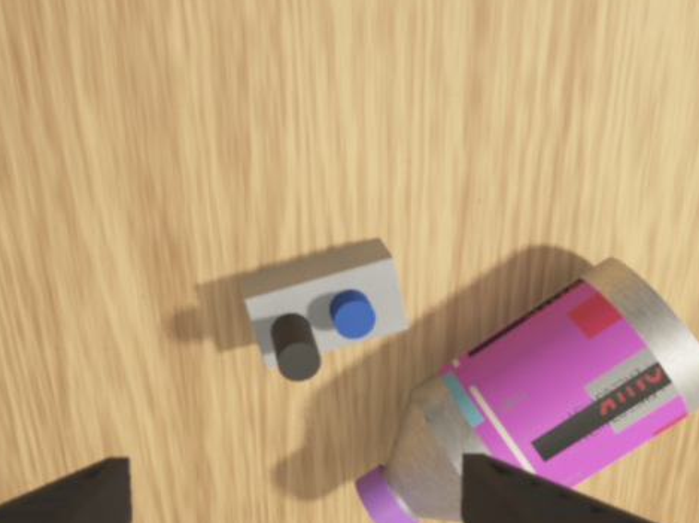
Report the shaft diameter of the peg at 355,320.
Approximately 1.7 cm.
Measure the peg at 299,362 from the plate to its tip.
Approximately 2.6 cm.
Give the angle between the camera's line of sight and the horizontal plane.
Approximately 66°.
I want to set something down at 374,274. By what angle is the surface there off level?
Approximately 0°.
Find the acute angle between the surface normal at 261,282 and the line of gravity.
Approximately 90°.
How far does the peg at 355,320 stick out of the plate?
Approximately 1.1 cm.
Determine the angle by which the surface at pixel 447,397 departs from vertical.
Approximately 11°.
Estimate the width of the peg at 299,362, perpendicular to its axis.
Approximately 1.7 cm.
